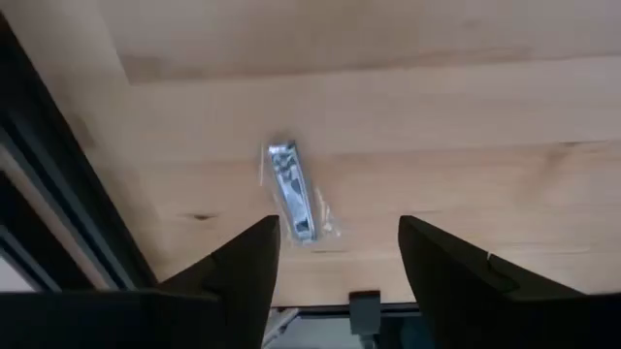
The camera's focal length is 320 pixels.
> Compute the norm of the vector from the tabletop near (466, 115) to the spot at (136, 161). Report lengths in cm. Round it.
19 cm
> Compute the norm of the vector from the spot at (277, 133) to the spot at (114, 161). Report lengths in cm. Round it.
10 cm
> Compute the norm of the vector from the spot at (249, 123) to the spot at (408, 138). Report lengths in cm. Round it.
9 cm
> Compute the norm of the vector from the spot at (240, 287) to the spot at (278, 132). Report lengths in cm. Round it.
12 cm
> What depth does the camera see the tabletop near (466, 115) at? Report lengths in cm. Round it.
17 cm
